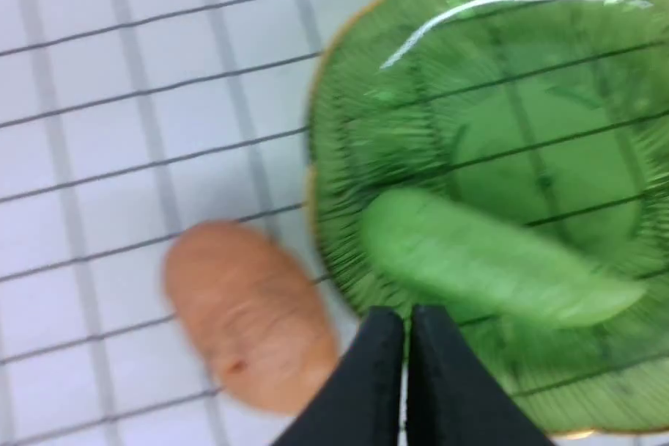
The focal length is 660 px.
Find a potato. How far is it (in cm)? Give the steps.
Position in the image: (246, 301)
Opposite edges: (199, 352), (306, 277)
Size in pixels = sqrt((306 - 199)**2 + (352 - 277)**2) = 131 px
True size ~ 5.3 cm
Depth = focal length * true size / size in pixels = 660 * 5.3 / 131 = 26.7 cm
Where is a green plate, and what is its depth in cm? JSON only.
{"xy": [549, 85], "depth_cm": 35.9}
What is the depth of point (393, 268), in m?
0.296
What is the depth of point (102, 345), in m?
0.321
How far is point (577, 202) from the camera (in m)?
0.344
